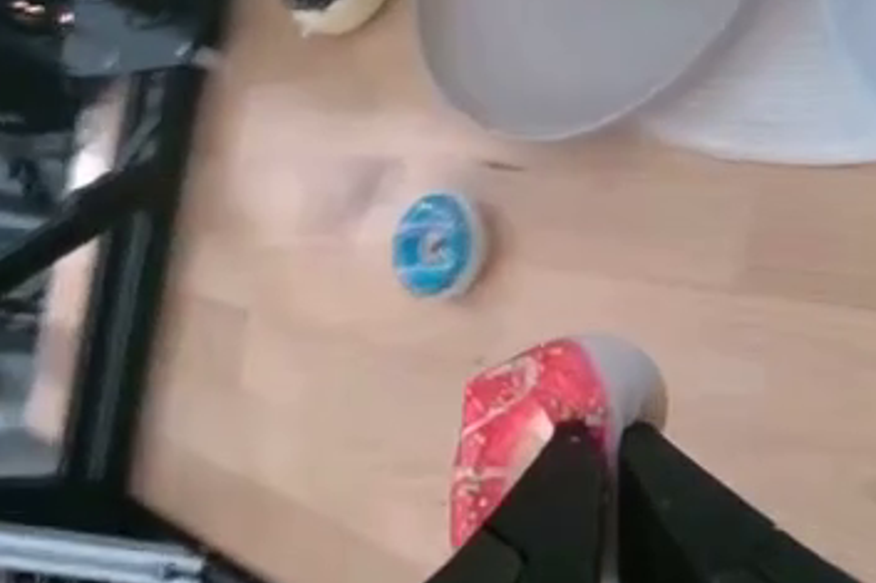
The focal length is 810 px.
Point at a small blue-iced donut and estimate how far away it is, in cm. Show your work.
Position in the image: (435, 244)
Edge pixels: (438, 189), (438, 296)
Size in pixels = 296 − 189 = 107 px
Physical size ≈ 4.9 cm
Distance from the camera = focal length × physical size / size in pixels = 810 × 4.9 / 107 = 37.1 cm
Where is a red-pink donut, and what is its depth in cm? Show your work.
Position in the image: (509, 440)
Edge pixels: (454, 467), (654, 362)
Size in pixels = √((654 − 454)² + (467 − 362)²) = 226 px
Physical size ≈ 3.4 cm
Distance from the camera = focal length × physical size / size in pixels = 810 × 3.4 / 226 = 12.2 cm
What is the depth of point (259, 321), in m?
0.477
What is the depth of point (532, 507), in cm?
7.4
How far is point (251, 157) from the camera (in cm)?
50.2
